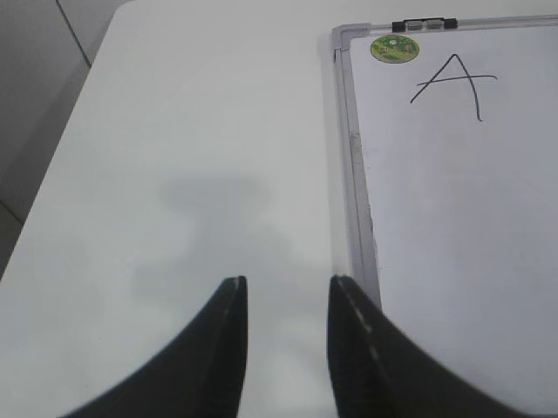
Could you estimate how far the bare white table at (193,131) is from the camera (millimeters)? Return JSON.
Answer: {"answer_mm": 504}
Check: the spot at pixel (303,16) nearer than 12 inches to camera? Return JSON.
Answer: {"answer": false}
